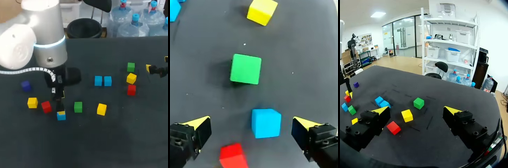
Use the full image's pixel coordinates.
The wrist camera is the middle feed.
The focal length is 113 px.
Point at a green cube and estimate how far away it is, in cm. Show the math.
Location: (246, 69)
Endpoints: (231, 67), (260, 71)
Size in pixels = √((260 - 231)² + (71 - 67)²) = 29 px
True size ≈ 3.1 cm
Distance = focal length · true size / size in pixels = 113 · 3.1 / 29 = 12.1 cm
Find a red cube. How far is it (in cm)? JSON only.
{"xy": [233, 157], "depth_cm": 11.2}
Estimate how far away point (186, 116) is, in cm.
13.3
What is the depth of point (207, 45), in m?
0.14
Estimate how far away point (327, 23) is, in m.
0.18
